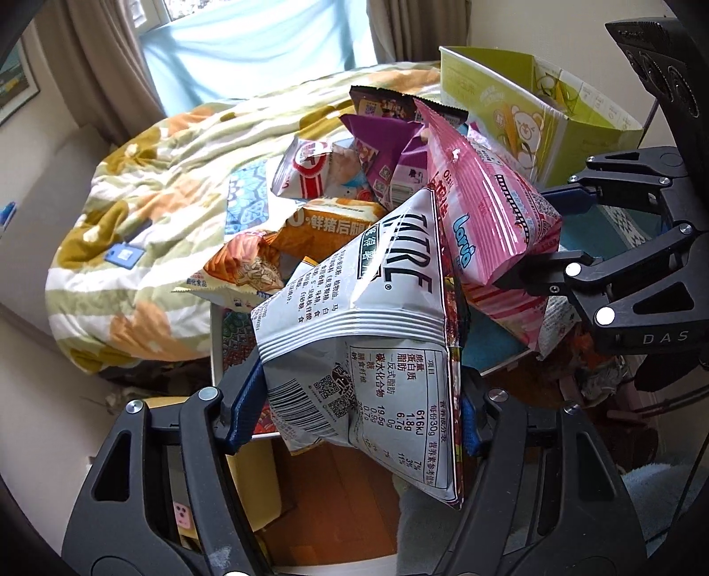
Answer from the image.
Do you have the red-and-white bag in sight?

yes

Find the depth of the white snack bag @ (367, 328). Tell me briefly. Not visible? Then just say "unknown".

8.0 cm from the camera.

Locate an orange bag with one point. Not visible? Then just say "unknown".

(328, 222)

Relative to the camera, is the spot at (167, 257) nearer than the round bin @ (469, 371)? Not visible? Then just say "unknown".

unknown

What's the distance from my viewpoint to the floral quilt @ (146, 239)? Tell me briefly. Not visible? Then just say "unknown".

The camera is 60.4 cm from the floral quilt @ (146, 239).

